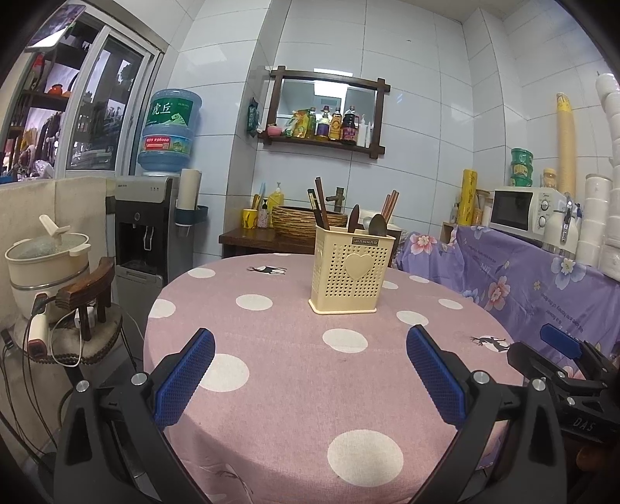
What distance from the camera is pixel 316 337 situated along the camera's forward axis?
0.354m

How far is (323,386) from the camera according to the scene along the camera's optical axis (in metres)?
0.251

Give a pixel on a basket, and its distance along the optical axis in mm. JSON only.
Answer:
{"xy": [298, 222], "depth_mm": 1049}

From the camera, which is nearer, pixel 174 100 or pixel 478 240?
pixel 174 100

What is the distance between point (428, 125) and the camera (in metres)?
1.270

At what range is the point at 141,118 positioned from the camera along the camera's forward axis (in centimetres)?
80.6

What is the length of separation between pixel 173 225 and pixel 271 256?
473 millimetres

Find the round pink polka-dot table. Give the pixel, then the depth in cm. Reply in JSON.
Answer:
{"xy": [302, 392], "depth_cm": 23.8}

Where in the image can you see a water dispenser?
[148, 229]

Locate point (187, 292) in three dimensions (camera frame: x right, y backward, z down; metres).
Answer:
(-0.250, -0.434, 0.065)

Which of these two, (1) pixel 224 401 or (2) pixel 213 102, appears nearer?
(1) pixel 224 401

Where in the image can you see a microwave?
(522, 210)

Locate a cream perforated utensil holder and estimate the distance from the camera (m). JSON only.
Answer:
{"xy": [350, 271], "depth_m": 0.421}

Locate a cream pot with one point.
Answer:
[46,255]

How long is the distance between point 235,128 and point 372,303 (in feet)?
3.267

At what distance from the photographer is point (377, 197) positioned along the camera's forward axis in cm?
141.9

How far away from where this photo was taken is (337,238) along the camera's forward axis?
15.57 inches

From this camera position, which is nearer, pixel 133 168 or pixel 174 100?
pixel 174 100

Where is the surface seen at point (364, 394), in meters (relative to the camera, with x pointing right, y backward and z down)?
(0.063, -0.240, 0.157)

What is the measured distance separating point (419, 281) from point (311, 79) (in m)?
1.377

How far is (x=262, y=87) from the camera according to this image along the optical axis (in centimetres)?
114.3

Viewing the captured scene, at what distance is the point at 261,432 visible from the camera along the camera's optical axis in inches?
6.88

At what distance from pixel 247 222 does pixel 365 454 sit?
126.1cm
